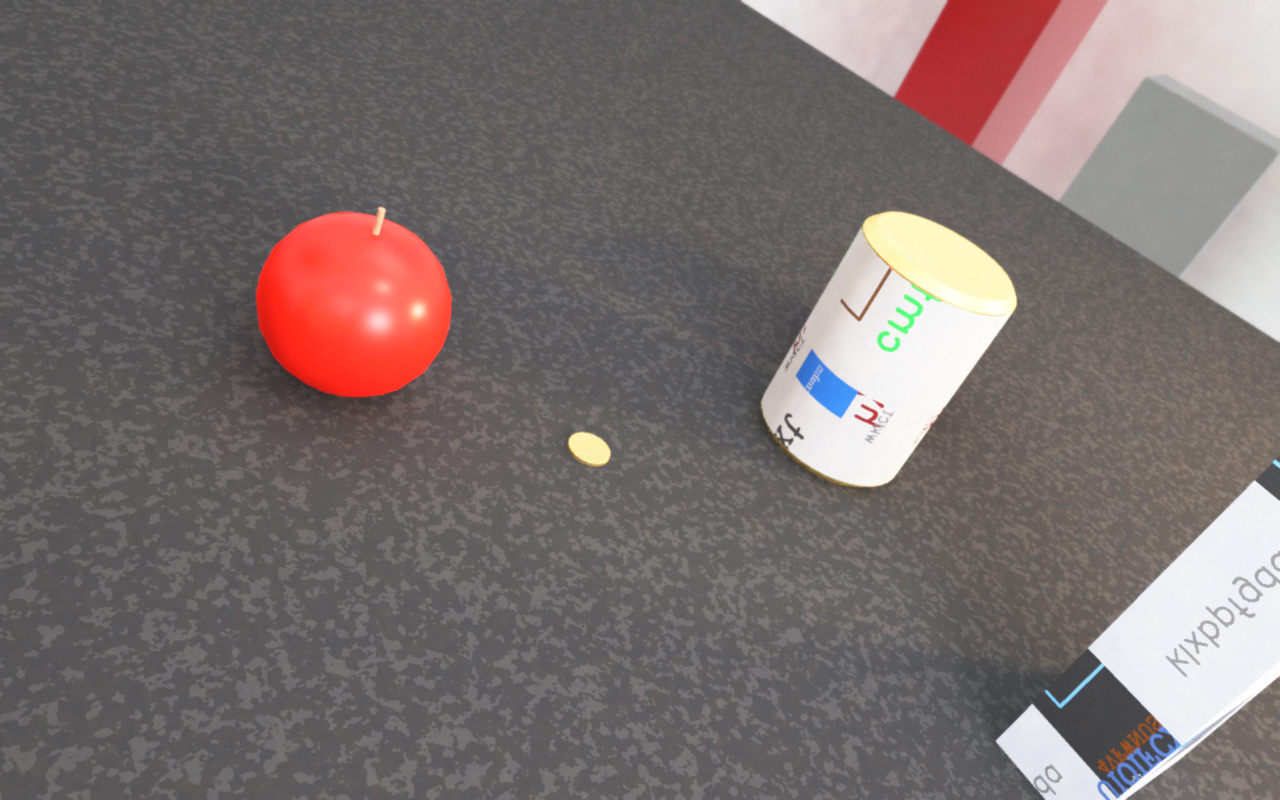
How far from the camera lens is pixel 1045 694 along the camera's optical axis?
37.0cm

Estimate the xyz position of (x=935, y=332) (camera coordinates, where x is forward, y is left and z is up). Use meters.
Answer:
(0.427, -0.122, 0.028)

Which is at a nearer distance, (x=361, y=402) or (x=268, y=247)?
(x=361, y=402)

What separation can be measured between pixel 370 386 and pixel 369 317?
0.030 meters

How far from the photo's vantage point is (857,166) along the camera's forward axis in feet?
2.800

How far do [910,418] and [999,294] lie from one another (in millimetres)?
65

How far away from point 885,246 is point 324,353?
0.751ft

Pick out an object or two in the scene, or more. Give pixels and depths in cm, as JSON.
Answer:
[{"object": "can", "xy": [885, 349], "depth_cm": 43.7}]

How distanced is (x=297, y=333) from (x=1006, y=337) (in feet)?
1.629

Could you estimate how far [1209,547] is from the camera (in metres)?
0.323

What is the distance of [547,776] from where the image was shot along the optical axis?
0.305m

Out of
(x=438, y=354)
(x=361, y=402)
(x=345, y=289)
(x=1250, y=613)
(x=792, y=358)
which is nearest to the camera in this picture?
(x=1250, y=613)

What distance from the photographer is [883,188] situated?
83.6 centimetres

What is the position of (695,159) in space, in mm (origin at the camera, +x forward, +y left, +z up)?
(728, -39, 170)

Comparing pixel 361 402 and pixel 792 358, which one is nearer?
pixel 361 402

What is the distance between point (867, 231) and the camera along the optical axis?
0.442 m

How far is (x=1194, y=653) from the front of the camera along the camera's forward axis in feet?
1.080

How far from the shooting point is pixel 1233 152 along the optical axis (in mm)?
2727
